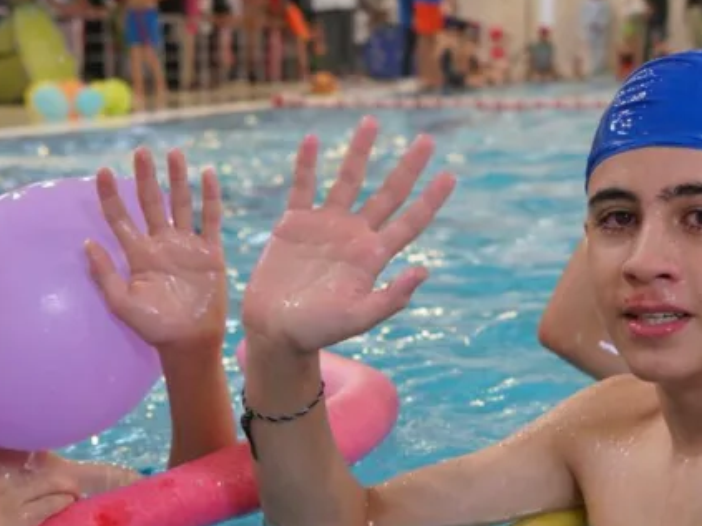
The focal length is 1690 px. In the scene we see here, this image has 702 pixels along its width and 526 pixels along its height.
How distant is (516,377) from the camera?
4.98m

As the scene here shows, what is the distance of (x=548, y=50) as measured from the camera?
23773 mm

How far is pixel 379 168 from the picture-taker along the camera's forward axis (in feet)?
36.0

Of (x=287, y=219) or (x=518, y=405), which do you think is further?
(x=518, y=405)

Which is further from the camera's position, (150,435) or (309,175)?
(150,435)

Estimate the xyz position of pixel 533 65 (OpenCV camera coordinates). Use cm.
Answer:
(260, -281, 2397)

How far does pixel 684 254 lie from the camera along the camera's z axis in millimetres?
2080

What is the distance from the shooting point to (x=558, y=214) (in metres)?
8.51

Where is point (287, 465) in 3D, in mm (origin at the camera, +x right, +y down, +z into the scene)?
(-95, 309, 2623)

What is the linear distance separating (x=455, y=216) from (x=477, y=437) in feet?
13.9

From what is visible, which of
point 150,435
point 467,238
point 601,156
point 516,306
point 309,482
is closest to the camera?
point 601,156

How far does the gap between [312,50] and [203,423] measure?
22.6 m

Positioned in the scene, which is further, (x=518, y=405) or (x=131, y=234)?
(x=518, y=405)

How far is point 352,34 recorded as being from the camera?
73.5ft

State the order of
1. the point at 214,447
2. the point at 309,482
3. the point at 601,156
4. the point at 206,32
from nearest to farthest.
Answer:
1. the point at 601,156
2. the point at 309,482
3. the point at 214,447
4. the point at 206,32

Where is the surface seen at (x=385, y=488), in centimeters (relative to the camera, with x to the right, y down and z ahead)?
(6, 37, 278)

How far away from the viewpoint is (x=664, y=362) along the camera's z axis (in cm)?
212

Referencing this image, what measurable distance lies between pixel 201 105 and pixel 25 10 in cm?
194

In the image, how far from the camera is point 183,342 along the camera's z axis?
282 centimetres

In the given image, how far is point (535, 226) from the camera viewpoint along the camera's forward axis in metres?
8.11

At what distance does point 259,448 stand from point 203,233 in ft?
1.31

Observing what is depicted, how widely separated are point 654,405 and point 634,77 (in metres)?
0.60

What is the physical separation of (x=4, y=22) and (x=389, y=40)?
8.87 m
